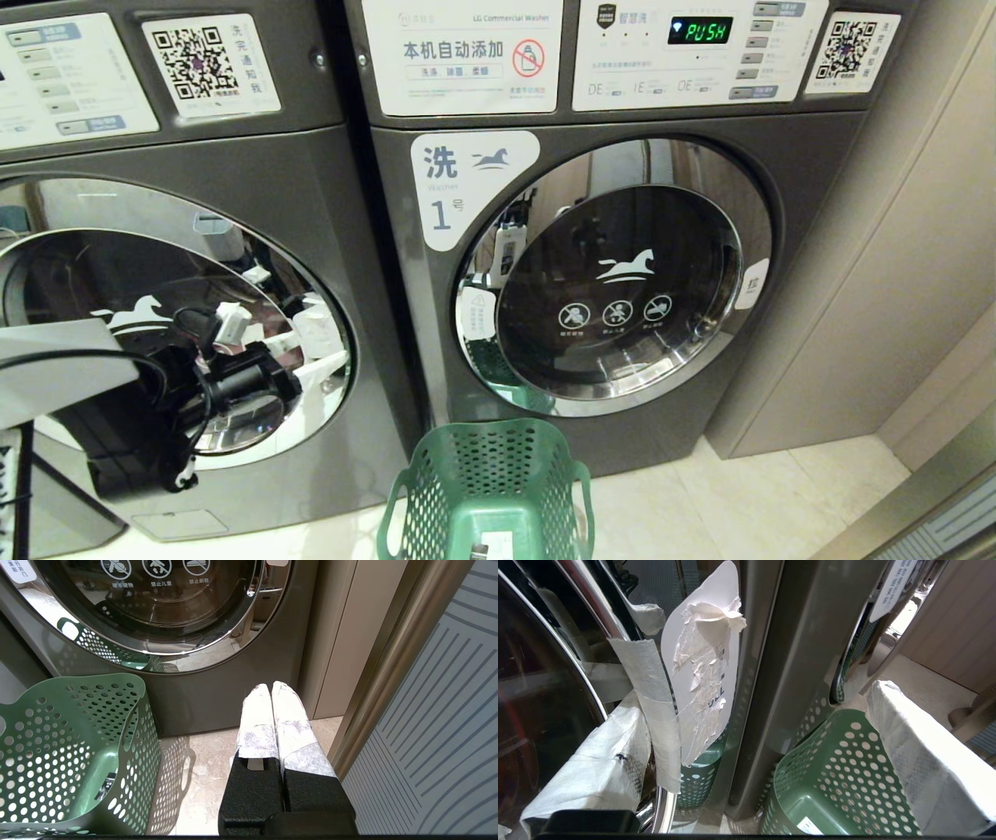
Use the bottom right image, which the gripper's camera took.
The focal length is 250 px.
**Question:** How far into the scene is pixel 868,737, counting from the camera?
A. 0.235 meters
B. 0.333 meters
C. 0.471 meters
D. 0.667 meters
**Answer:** C

